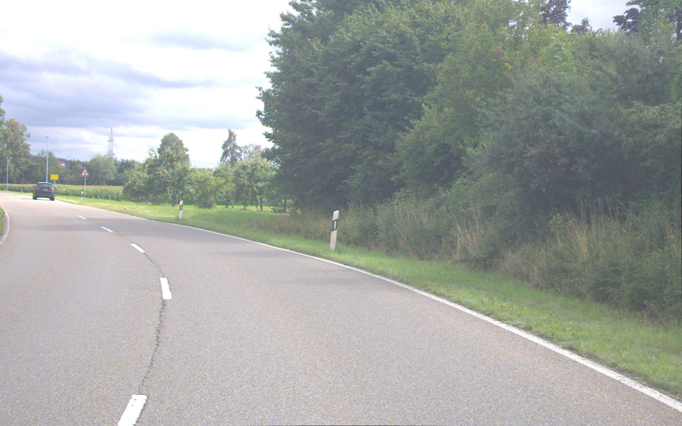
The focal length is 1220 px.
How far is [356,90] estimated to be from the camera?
38.7m

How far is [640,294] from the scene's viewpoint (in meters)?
15.7

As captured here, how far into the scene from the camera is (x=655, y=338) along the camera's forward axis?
13.0 metres

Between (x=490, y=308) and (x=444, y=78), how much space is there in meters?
20.6

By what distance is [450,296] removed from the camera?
1724 cm

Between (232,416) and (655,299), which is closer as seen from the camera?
(232,416)

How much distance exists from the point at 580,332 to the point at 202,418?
18.7 ft

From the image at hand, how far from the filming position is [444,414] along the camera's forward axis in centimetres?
842

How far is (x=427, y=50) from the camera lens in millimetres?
35494

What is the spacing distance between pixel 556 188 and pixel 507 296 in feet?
8.70

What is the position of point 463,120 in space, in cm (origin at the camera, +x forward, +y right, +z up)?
(2916, 300, 209)

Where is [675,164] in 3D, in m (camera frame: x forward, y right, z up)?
(18.66, 5.16, 0.68)

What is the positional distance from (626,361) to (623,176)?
10.1m

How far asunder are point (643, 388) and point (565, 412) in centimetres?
125

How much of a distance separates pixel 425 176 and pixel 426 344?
21162 millimetres

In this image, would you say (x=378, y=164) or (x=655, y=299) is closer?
(x=655, y=299)

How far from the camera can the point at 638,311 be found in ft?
52.0

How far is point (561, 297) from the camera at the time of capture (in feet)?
58.4

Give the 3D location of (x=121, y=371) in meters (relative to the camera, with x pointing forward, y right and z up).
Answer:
(10.60, -1.89, -1.41)

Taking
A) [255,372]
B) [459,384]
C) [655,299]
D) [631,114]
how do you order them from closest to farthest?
[459,384], [255,372], [655,299], [631,114]

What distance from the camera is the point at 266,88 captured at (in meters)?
51.2

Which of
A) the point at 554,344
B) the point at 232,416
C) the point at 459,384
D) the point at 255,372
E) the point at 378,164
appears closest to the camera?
the point at 232,416

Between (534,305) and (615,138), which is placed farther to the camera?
(615,138)
